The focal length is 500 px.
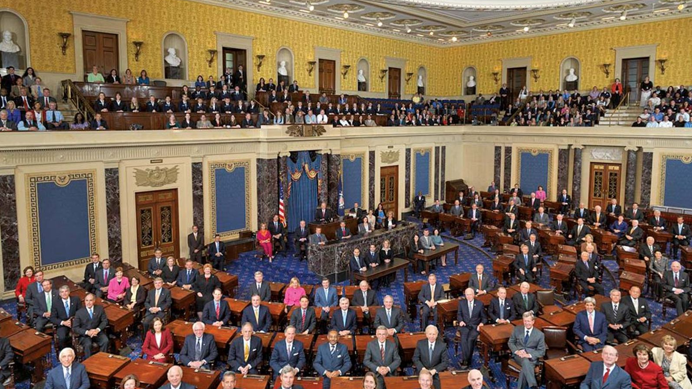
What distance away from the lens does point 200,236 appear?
1390 centimetres

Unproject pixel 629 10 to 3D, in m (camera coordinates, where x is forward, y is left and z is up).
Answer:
(20.08, -11.61, 7.53)

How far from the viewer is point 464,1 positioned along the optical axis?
63.3ft

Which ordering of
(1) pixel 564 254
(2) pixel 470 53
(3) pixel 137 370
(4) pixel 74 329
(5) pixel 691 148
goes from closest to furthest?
(3) pixel 137 370 < (4) pixel 74 329 < (1) pixel 564 254 < (5) pixel 691 148 < (2) pixel 470 53

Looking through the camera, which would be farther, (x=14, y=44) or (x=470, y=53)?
(x=470, y=53)

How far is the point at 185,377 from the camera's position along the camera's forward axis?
669cm

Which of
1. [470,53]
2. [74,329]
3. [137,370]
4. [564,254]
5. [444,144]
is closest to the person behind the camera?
[137,370]

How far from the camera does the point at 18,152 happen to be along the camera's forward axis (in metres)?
11.0

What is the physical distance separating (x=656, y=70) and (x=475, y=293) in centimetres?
1765

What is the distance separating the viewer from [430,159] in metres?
22.2

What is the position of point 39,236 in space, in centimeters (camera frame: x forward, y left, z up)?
(1160, 714, -97)

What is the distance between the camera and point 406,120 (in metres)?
21.1

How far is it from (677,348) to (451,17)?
17.9m

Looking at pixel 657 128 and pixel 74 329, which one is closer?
pixel 74 329

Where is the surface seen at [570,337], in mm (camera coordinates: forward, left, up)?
(8332, -3753, -2379)

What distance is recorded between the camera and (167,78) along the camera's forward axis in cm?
1752

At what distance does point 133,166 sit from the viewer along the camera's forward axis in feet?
42.9

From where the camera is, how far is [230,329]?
8074 mm

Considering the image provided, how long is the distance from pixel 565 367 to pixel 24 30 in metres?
15.9

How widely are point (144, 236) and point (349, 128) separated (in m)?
8.00

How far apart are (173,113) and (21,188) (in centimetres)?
433

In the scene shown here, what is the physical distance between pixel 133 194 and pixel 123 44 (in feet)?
19.6

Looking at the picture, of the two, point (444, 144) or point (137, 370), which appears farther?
point (444, 144)
